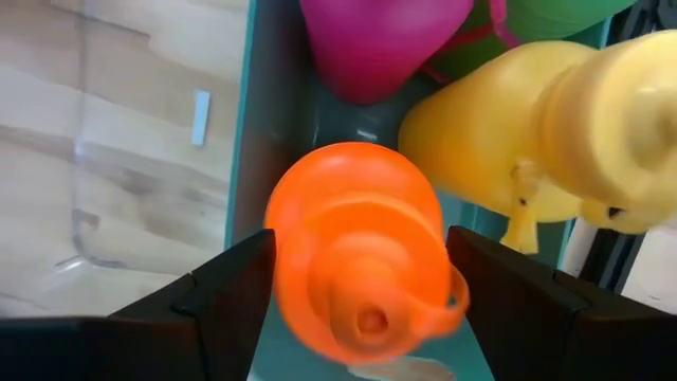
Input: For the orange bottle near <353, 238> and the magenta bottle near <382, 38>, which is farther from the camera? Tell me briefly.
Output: The magenta bottle is further.
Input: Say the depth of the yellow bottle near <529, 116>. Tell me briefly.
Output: Its depth is about 11.7 cm.
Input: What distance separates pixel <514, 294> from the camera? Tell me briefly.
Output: Close to 7.4 cm.
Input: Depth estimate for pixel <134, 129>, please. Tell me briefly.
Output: Pixel <134, 129> sits about 26.2 cm away.
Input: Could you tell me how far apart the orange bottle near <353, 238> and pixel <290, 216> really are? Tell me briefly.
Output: Roughly 3.1 cm.
